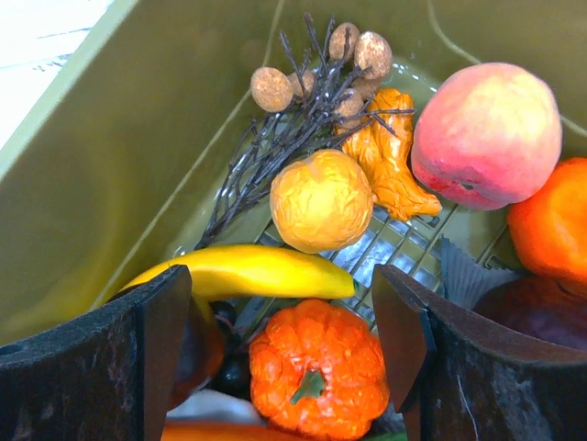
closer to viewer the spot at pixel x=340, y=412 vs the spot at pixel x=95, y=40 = spot at pixel x=95, y=40
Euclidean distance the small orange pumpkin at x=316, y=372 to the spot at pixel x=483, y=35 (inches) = 8
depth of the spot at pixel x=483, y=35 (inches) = 8
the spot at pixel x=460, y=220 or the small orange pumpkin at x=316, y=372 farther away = spot at pixel x=460, y=220
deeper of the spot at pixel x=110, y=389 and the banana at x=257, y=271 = banana at x=257, y=271
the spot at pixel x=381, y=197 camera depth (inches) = 9
